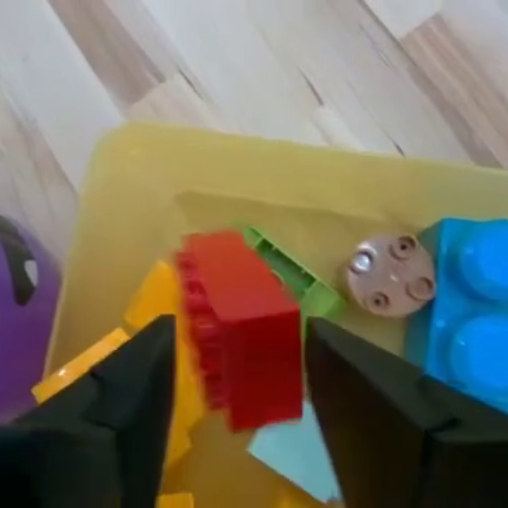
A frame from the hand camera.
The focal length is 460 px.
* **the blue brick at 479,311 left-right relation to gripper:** right
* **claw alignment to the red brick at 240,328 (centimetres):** left by 0, then up by 1
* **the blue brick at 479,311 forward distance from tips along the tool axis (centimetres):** 5
